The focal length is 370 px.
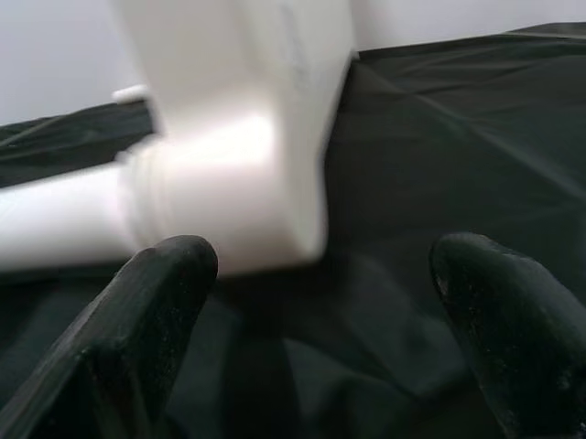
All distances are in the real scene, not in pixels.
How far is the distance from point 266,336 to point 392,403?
1.63 inches

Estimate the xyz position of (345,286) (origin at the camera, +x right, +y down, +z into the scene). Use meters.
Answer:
(0.018, 0.025, 0.125)

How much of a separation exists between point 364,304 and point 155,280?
0.072 meters

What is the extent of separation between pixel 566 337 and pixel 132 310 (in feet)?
0.231

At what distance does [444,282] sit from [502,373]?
0.96 inches

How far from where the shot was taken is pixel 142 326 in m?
0.062

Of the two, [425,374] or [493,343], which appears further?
[425,374]

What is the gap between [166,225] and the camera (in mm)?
112

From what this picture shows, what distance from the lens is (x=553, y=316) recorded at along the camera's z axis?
0.200 ft

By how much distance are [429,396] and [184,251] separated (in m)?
0.074

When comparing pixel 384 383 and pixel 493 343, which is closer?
pixel 493 343

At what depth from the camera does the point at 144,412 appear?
0.064 metres

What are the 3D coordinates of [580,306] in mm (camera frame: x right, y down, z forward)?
(49, 16, 62)

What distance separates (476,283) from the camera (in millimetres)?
77

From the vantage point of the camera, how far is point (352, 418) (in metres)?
0.097

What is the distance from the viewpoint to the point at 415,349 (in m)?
0.106

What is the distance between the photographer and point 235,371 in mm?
110

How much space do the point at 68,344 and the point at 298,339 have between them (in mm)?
71

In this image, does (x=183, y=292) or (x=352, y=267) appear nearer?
(x=183, y=292)

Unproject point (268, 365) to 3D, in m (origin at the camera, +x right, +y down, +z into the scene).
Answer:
(-0.007, 0.046, 0.111)

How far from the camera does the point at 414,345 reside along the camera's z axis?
10.7 cm
